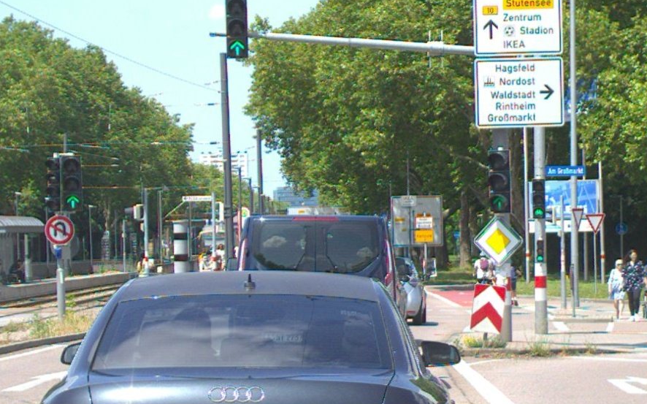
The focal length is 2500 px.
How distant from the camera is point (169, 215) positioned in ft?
242

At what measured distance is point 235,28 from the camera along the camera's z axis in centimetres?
4482

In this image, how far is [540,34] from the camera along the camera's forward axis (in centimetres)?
4414

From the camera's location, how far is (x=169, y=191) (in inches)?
2904

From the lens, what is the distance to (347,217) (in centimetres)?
2760

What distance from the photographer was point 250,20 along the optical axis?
44.5 m

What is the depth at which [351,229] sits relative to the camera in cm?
2990

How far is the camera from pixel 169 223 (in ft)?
243

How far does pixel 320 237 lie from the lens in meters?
30.1
